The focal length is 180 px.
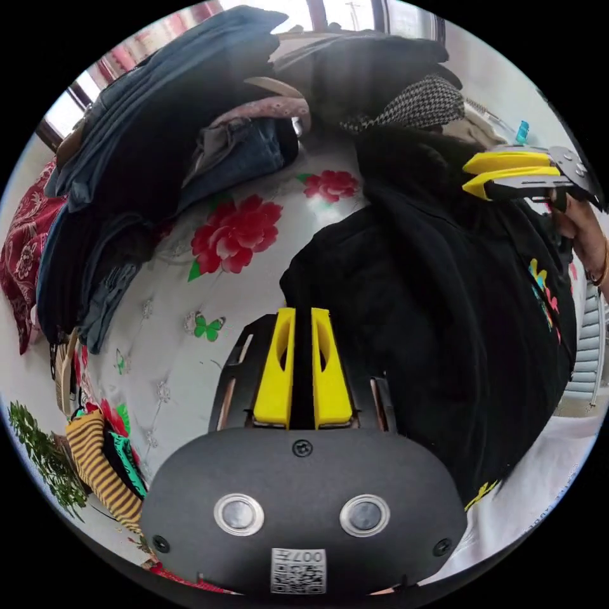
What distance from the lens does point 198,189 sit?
0.211m

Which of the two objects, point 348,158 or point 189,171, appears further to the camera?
point 348,158

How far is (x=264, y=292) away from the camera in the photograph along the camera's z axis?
23.6cm

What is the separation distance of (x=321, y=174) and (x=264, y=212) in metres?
0.129

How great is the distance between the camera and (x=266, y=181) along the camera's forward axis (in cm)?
28.3

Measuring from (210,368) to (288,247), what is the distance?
20.7cm

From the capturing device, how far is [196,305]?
0.815 feet

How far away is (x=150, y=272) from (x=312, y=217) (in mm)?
348

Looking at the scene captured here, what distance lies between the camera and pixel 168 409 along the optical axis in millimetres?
221

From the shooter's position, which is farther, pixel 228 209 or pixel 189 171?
pixel 228 209

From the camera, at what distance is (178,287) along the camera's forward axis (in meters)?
0.261

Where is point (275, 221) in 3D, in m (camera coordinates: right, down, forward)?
(-0.050, -0.140, 0.259)

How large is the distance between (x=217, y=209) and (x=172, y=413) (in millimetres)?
380

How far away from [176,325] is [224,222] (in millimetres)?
196

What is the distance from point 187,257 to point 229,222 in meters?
0.099

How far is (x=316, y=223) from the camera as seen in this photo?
24.9 centimetres

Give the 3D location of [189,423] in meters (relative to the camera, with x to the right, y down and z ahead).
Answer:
(-0.190, 0.183, 0.213)

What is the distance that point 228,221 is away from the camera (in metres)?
0.273

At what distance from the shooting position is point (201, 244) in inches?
10.69

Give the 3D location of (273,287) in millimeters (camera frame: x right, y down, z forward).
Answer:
(-45, -31, 237)
